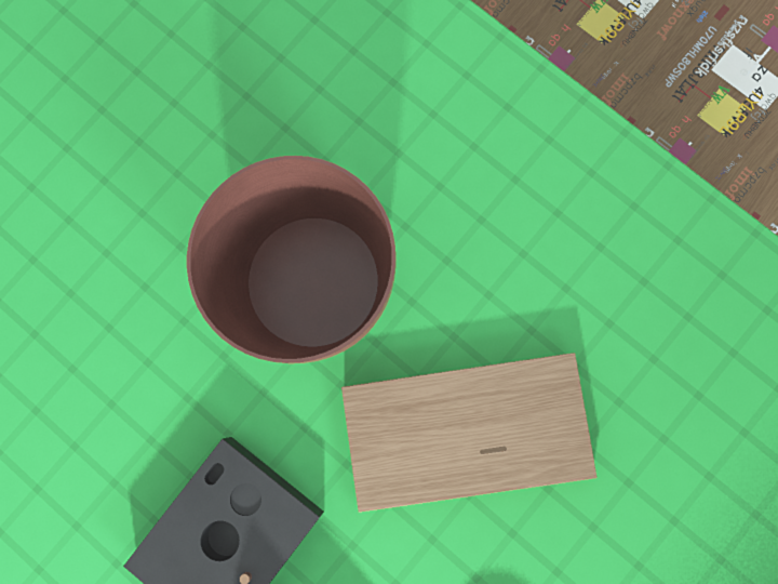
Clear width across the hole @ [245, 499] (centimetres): 2.8
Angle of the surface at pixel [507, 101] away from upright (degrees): 90
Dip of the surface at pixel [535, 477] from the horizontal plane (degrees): 0
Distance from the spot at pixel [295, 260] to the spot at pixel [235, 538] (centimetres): 26.2
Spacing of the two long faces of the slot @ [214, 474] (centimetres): 1.2
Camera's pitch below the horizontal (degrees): 82
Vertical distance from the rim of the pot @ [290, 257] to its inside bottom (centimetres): 12.9
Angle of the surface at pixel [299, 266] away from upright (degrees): 90
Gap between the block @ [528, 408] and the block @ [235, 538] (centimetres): 3.3
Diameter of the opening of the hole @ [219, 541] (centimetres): 3.5
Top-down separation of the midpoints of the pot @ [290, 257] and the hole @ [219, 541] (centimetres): 24.6
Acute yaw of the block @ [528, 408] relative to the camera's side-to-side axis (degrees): 8
